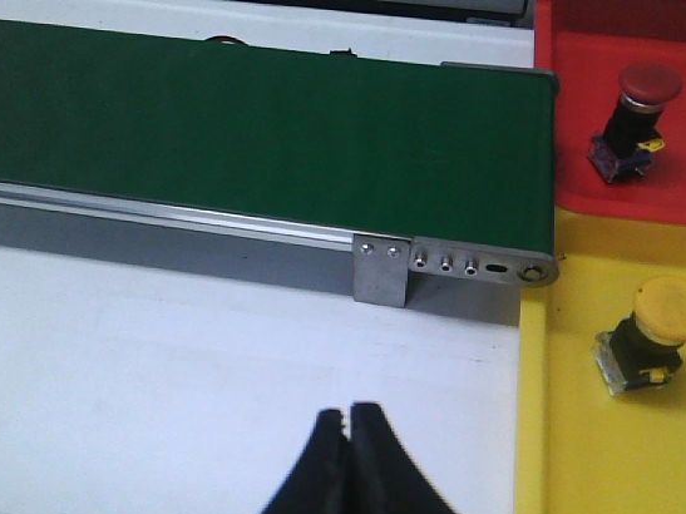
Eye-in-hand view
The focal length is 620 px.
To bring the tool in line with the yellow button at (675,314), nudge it right.
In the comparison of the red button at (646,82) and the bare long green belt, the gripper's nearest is the bare long green belt.
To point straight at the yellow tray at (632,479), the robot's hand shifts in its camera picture down.
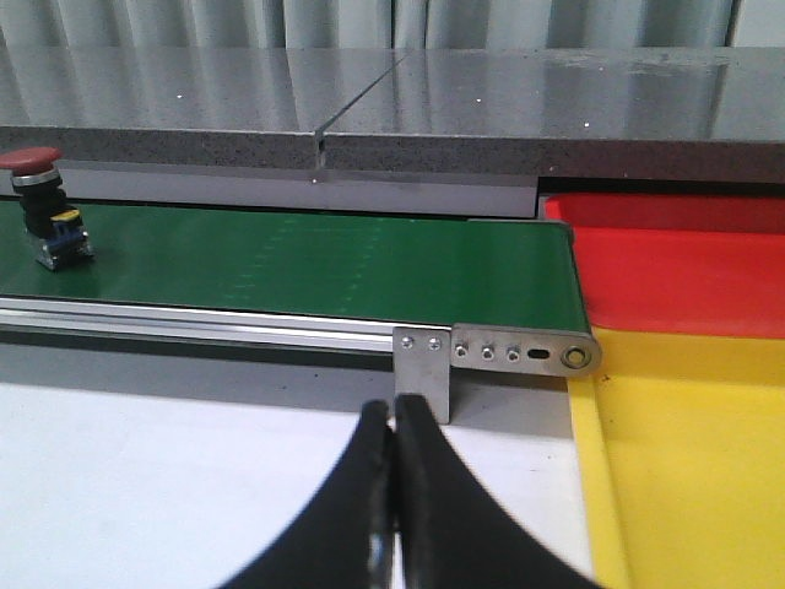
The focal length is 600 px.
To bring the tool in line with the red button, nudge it left.
